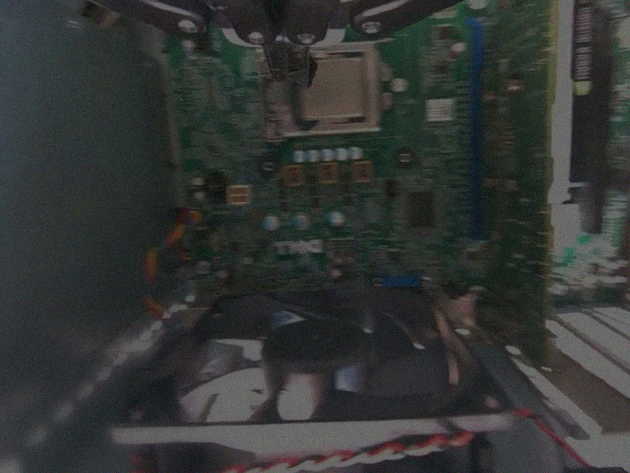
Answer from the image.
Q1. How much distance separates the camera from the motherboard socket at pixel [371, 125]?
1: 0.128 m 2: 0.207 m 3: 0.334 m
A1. 2

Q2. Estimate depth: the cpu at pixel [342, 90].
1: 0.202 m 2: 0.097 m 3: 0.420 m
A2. 1

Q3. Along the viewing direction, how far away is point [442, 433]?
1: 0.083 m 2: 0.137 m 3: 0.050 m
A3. 1

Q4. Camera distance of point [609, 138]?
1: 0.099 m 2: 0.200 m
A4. 2

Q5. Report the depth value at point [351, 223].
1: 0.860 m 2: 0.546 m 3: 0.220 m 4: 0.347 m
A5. 3

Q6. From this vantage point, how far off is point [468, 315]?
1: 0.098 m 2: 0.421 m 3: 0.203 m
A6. 3

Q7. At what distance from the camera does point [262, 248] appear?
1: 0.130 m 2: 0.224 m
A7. 2

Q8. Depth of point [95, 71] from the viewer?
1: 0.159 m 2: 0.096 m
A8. 1

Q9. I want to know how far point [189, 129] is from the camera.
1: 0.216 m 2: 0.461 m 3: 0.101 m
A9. 1

